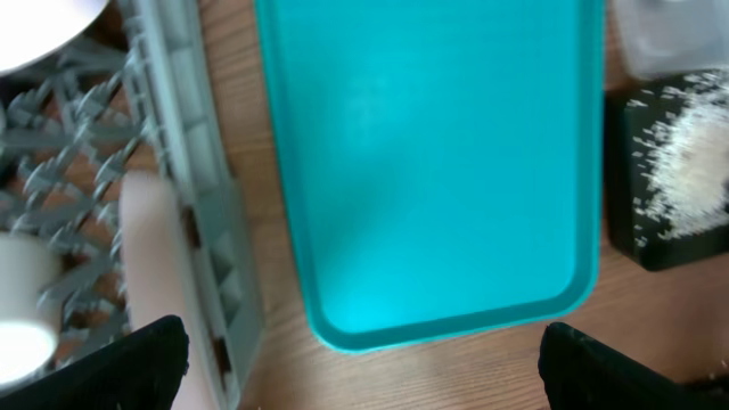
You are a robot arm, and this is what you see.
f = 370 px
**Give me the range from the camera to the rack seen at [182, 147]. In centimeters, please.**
22.7

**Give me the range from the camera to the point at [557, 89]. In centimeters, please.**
35.2

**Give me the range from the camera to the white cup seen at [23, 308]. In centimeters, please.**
23.6

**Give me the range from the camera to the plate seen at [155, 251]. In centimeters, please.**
18.9

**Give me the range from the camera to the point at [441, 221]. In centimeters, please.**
36.5

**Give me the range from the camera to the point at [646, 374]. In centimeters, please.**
6.7

